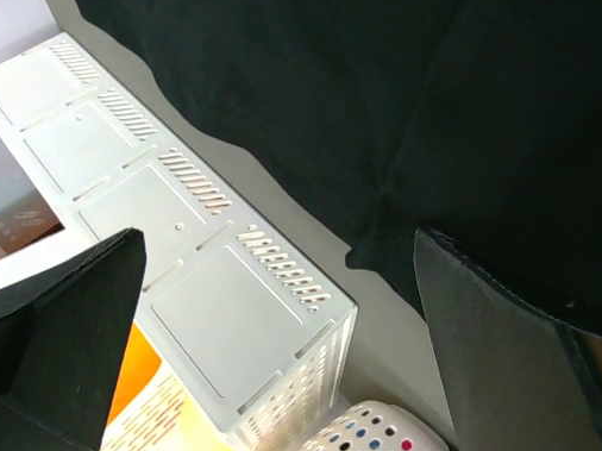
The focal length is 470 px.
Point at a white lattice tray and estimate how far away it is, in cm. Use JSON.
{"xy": [243, 318], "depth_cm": 23.7}
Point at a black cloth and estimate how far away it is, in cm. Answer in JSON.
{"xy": [426, 57], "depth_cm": 10.4}
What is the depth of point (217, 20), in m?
0.167
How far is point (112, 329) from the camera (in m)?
0.120
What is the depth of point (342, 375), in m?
0.341
